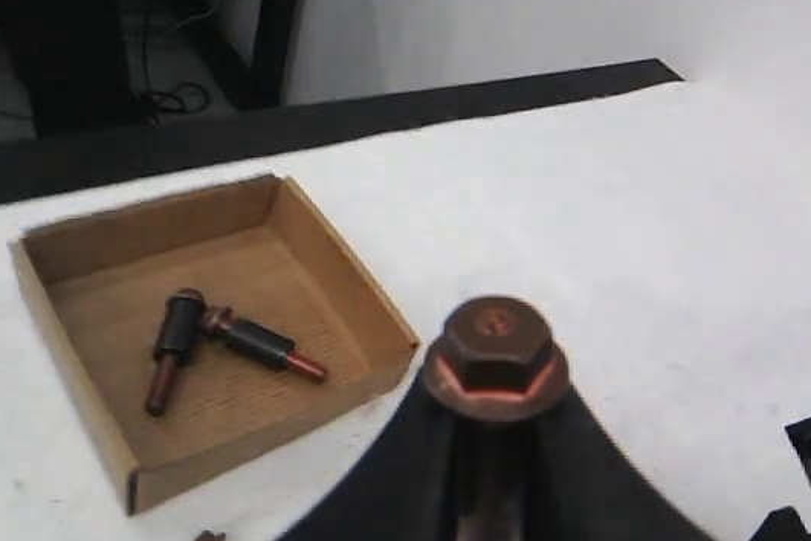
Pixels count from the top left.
Input: Depth to the box, please. Use centimetres. Roughly is fine.
Output: 49 centimeters.
Input: How far should the jaws open to grab the rusty bolt at [494, 366]? Use centimetres. Roughly is fine.
Output: 2 centimeters.
Input: What's the camera's distance to the rusty bolt at [494, 366]? Use centimetres. Roughly is fine.
Output: 10 centimeters.
